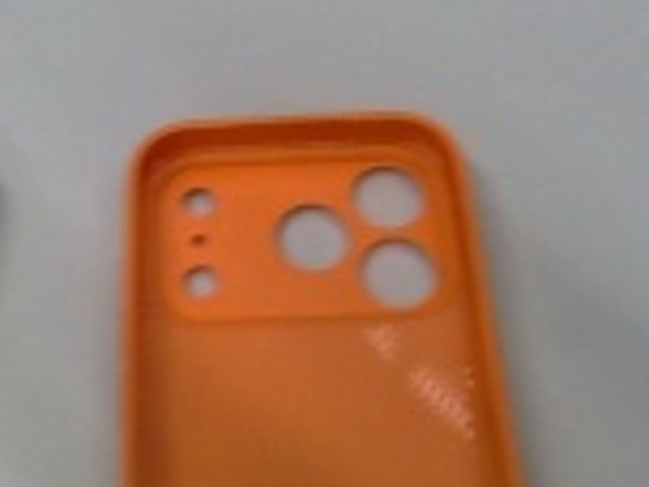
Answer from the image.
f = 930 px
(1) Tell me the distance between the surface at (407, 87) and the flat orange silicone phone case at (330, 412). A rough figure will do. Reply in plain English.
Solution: It comes to 86 mm.
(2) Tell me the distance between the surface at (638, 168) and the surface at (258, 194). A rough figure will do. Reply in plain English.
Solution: It comes to 87 mm.
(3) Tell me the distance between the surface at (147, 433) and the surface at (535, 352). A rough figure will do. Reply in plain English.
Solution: It comes to 83 mm.
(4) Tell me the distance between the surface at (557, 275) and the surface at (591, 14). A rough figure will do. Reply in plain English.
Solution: It comes to 76 mm.
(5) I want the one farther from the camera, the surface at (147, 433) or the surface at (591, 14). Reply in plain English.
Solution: the surface at (591, 14)
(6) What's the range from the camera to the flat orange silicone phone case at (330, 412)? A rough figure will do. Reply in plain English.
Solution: The flat orange silicone phone case at (330, 412) sits about 193 mm away.
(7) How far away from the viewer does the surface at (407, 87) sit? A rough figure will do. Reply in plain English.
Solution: 234 mm or so.
